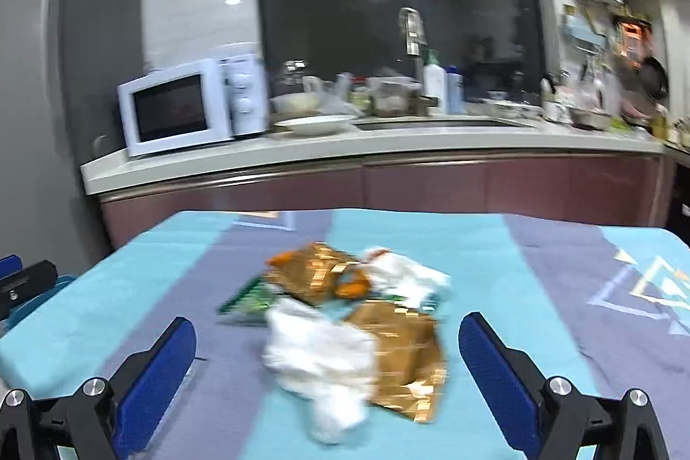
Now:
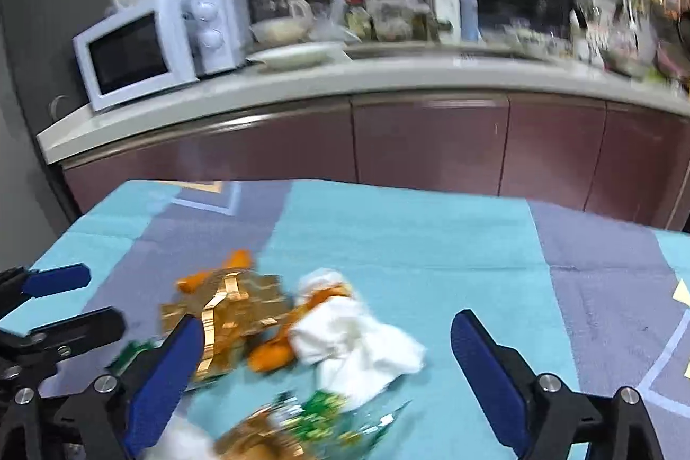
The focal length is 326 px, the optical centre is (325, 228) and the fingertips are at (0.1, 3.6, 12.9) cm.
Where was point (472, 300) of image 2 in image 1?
[463, 265]
